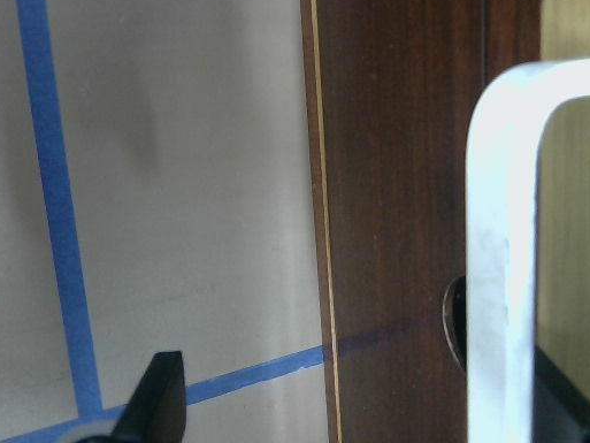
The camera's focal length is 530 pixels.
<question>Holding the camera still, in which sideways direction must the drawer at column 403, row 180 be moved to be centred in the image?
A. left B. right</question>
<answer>A. left</answer>
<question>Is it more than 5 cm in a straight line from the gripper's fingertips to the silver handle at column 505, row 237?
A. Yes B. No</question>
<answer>A. Yes</answer>
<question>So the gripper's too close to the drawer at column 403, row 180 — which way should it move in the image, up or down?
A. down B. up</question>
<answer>A. down</answer>
